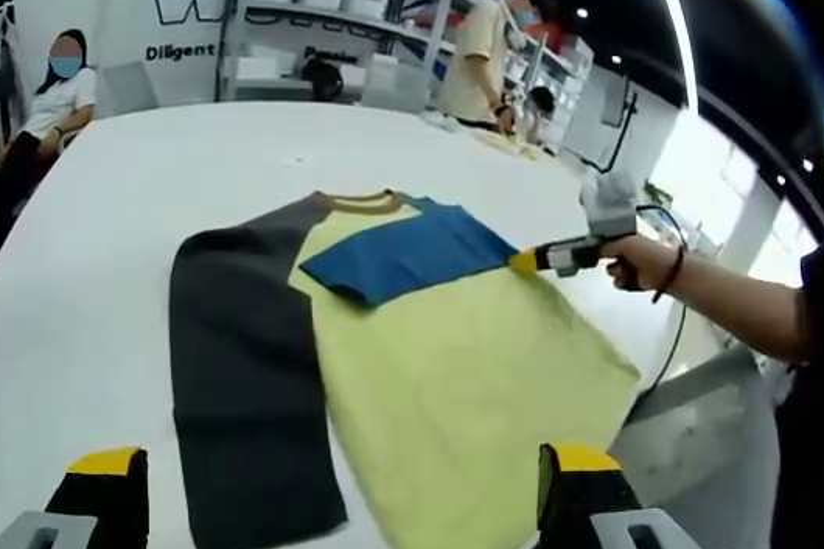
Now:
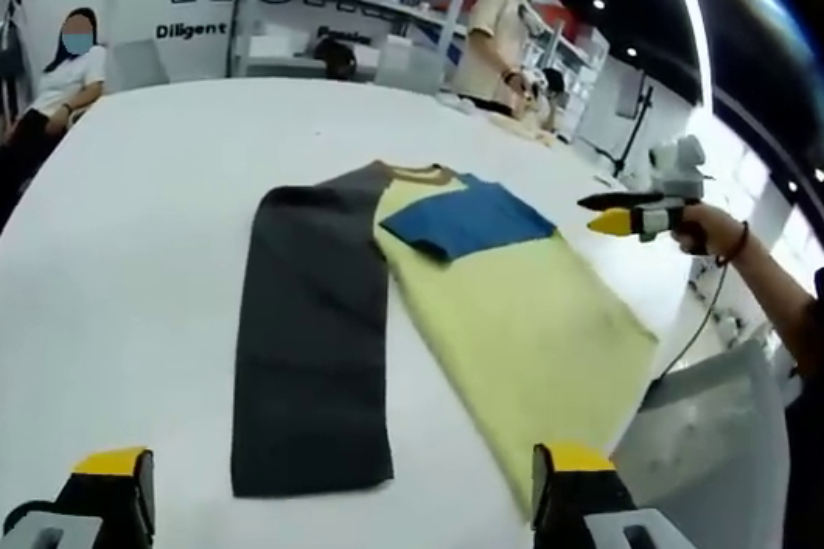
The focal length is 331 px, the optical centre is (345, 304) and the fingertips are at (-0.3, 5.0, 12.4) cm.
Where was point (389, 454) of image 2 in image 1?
[341, 498]
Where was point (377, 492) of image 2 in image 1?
[333, 535]
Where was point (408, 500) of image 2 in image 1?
[364, 542]
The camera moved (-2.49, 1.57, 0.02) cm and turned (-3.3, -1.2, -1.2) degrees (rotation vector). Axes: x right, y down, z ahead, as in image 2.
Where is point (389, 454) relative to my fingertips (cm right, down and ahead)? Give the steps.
In image 1: (341, 498)
Lens distortion: too large to triangulate
Depth by eye ≈ 17.9 cm
Right of the camera ≈ 2.6 cm
Down from the camera ≈ 8.8 cm
From the fingertips = (right, down, depth) - fingertips = (2.6, 8.8, 17.9) - (-0.3, 5.0, 12.4) = (2.9, 3.8, 5.5) cm
Between the fingers? no
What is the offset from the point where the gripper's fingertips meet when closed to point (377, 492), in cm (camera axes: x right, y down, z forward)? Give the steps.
In image 1: (333, 535)
Lens distortion: too large to triangulate
Depth by eye ≈ 16.3 cm
Right of the camera ≈ 1.8 cm
Down from the camera ≈ 10.5 cm
From the fingertips = (right, down, depth) - fingertips = (1.8, 10.5, 16.3) - (-0.3, 5.0, 12.4) = (2.1, 5.5, 3.9) cm
Between the fingers? no
